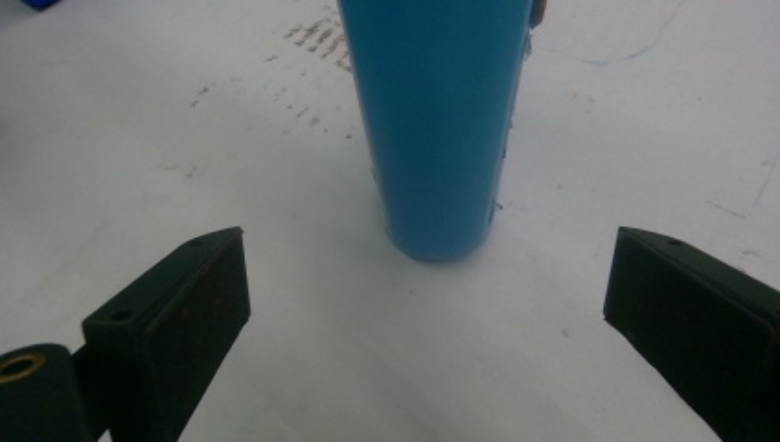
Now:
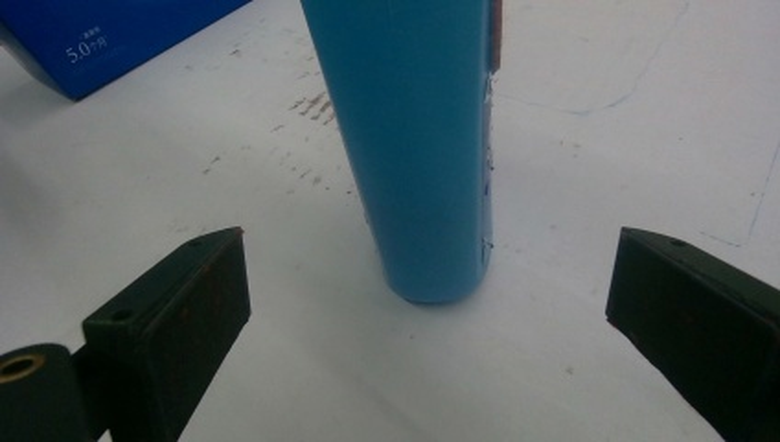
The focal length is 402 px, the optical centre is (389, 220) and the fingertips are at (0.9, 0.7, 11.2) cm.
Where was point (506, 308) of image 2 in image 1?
[507, 271]
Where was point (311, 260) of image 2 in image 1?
[309, 210]
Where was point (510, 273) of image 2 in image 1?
[513, 232]
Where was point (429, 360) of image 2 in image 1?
[427, 319]
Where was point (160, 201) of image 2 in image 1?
[146, 138]
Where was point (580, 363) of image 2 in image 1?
[576, 325]
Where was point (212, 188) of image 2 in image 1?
[200, 124]
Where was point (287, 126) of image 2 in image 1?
[282, 57]
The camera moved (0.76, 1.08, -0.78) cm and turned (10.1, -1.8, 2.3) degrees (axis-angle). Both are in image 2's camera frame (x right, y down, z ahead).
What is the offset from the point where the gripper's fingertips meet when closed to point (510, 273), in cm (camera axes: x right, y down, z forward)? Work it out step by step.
In image 1: (513, 232)
Lens distortion: small
Corrected for the turn = (513, 232) rotated by (-10.1, 1.8, -2.3) degrees = (532, 299)
Disparity in y = 299 - 273 = 26 px
Pixels from centre = 299 - 220 = 79 px
Depth = (focal length × move down - pixels from centre × move ahead) / disparity = (402 × 1.08 - 79 × (-0.78)) / 26 = (434.16 - (-61.62)) / 26 = 495.78 / 26 = 19.1 cm
Right of the camera = (x - centre x) × depth / focal length = (510 - 389) × 19.1 / 402 = 5.7 cm
Down from the camera = (y - centre y) × depth / focal length = (273 - 220) × 19.1 / 402 = 2.5 cm
Offset = (right, down, depth) - fingertips = (5.7, 2.5, 19.1) - (0.9, 0.7, 11.2) = (4.8, 1.8, 7.9) cm
Between the fingers? no
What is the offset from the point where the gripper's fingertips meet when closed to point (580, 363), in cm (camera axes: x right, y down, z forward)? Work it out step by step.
In image 1: (576, 325)
Lens distortion: small
Corrected for the turn = (576, 325) rotated by (-10.1, 1.8, -2.3) degrees = (610, 399)
Disparity in y = 399 - 363 = 36 px
Pixels from centre = 399 - 220 = 179 px
Depth = (focal length × move down - pixels from centre × move ahead) / disparity = (402 × 1.08 - 179 × (-0.78)) / 36 = (434.16 - (-139.62)) / 36 = 573.78 / 36 = 15.9 cm
Right of the camera = (x - centre x) × depth / focal length = (580 - 389) × 15.9 / 402 = 7.6 cm
Down from the camera = (y - centre y) × depth / focal length = (363 - 220) × 15.9 / 402 = 5.7 cm
Offset = (right, down, depth) - fingertips = (7.6, 5.7, 15.9) - (0.9, 0.7, 11.2) = (6.7, 5.0, 4.7) cm
Between the fingers? no
